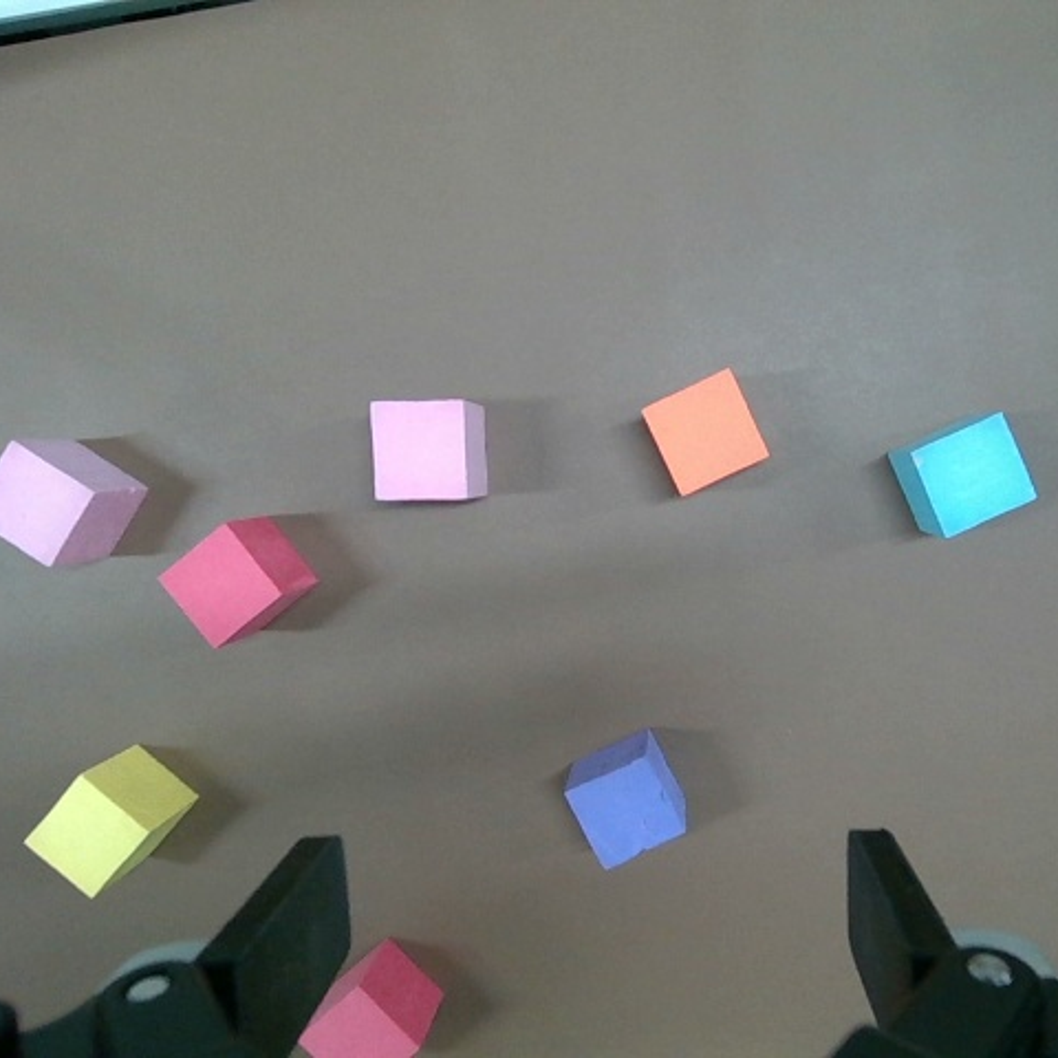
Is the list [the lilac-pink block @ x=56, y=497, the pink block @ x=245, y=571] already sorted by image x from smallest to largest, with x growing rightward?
Yes
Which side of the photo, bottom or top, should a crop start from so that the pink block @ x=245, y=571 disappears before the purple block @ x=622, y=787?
Top
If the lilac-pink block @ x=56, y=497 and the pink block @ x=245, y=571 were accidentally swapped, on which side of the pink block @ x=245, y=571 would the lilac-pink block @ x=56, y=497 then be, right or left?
Right
